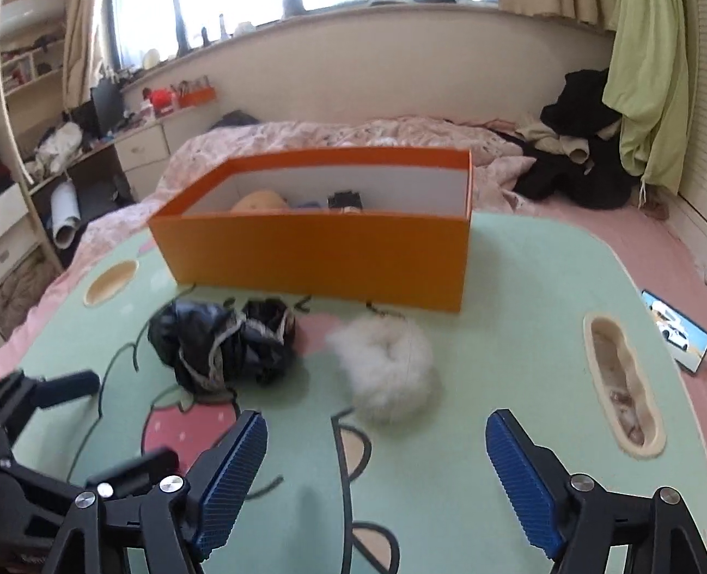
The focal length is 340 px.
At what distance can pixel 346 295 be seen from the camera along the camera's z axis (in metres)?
0.237

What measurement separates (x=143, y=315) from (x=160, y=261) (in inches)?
3.80

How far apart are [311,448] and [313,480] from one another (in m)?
0.018

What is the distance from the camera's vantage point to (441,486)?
129mm

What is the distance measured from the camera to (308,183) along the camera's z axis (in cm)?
32.6

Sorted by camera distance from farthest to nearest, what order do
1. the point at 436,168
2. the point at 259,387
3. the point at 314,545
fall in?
the point at 436,168 > the point at 259,387 > the point at 314,545

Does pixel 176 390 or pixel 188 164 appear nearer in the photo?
pixel 176 390

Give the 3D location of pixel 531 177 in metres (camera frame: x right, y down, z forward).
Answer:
(0.452, -0.298, 0.745)

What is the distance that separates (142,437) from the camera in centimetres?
16.9

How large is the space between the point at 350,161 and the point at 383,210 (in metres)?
0.058

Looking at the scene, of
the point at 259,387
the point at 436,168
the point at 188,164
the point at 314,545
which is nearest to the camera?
the point at 314,545

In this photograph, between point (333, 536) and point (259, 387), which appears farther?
point (259, 387)

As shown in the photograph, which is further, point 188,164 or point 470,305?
point 188,164

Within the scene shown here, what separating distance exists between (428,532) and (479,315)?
0.142m

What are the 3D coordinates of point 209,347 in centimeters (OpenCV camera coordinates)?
(-8.5, 3.4, 18.0)

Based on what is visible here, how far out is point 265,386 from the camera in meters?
0.191

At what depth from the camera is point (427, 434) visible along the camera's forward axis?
0.152m

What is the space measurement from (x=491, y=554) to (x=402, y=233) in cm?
17.0

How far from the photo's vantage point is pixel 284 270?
0.237 m

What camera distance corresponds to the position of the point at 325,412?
17.2 cm

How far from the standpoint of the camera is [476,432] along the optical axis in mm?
147

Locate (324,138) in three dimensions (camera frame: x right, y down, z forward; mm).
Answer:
(-89, -440, 912)

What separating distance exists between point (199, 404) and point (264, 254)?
112 mm
